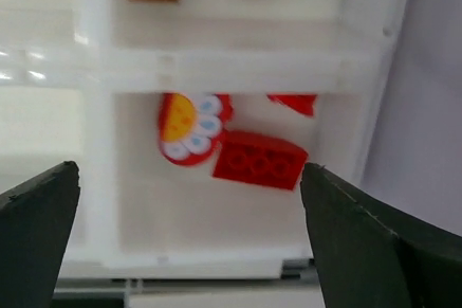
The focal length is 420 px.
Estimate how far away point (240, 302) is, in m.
0.37
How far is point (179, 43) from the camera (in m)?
0.20
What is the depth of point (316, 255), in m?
0.13
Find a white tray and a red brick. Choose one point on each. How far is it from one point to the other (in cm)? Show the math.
White tray: at (226, 62), depth ≈ 19.8 cm
Red brick: at (258, 161), depth ≈ 28.8 cm
Gap in the image plane ≈ 6.2 cm
Depth gap = 28.8 − 19.8 = 9.0 cm
Total distance = √(gap in the image plane² + depth gap²) = √(6.2² + 9.0²) = 10.9 cm
